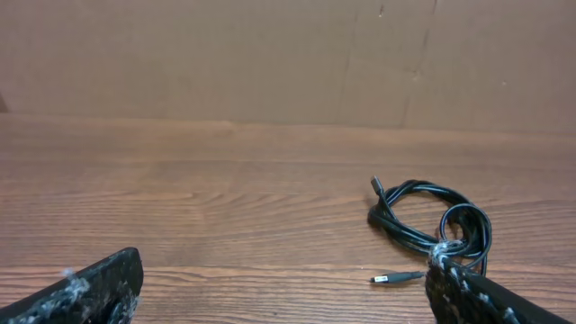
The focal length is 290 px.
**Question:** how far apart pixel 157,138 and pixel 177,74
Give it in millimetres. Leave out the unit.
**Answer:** 132

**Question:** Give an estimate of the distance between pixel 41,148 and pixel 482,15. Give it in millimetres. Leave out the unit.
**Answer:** 805

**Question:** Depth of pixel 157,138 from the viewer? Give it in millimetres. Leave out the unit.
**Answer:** 522

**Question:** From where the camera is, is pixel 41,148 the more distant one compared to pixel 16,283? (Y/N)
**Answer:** Y.

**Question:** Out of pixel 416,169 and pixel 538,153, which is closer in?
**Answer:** pixel 416,169

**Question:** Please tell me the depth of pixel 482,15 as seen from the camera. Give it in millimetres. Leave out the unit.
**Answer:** 542

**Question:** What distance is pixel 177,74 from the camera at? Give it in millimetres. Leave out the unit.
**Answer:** 558

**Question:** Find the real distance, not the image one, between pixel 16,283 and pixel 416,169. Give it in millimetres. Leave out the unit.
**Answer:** 519

